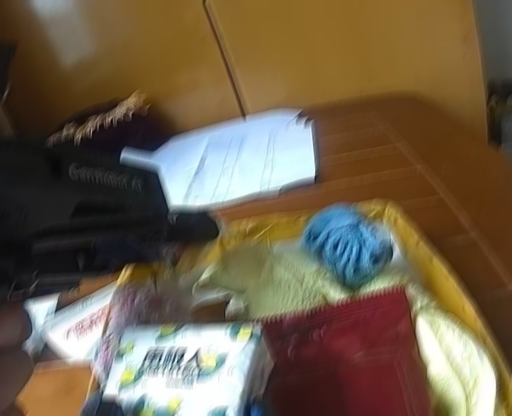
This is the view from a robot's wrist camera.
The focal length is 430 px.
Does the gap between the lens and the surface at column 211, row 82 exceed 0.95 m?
No.
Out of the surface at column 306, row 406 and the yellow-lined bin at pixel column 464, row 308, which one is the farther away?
The yellow-lined bin at pixel column 464, row 308.
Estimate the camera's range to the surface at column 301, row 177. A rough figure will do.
0.45 m.
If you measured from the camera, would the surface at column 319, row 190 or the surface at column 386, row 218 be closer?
The surface at column 386, row 218.
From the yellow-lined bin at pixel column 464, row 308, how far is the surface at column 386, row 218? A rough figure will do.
0.10 m.
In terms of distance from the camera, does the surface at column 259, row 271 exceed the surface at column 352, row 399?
Yes.
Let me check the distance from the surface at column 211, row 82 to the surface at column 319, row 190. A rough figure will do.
0.34 m.
